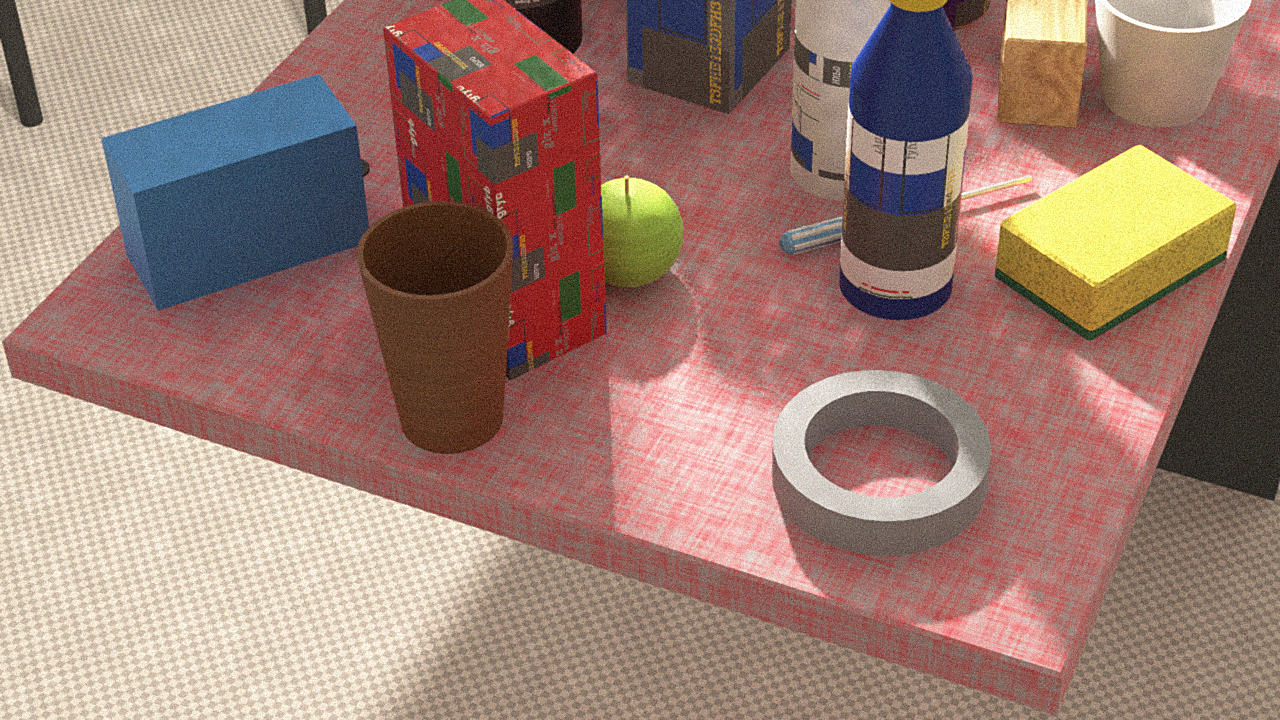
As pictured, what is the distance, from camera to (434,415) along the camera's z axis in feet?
3.66

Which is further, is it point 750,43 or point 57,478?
point 57,478

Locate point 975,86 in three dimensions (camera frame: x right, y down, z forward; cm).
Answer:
(20.5, -16.7, 137.0)

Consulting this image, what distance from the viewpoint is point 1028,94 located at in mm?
1324

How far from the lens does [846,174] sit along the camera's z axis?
1176 mm

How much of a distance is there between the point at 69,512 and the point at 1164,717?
1.11m

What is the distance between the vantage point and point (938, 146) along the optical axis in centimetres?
113.4

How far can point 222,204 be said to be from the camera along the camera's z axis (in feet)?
3.94

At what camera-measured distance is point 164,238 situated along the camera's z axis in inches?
47.15

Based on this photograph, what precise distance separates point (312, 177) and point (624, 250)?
6.96 inches

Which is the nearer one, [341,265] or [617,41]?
[341,265]

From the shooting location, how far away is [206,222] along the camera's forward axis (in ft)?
3.95

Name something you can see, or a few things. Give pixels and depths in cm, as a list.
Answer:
- cup [444,332]: 107.1 cm
- box [508,158]: 108.6 cm

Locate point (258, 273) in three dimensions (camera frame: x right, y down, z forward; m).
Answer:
(-0.212, -0.048, 1.242)

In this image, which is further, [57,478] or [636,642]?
[57,478]

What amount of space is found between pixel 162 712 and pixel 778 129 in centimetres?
104.1

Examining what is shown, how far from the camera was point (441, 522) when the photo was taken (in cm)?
228.2

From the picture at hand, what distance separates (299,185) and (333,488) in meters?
1.13
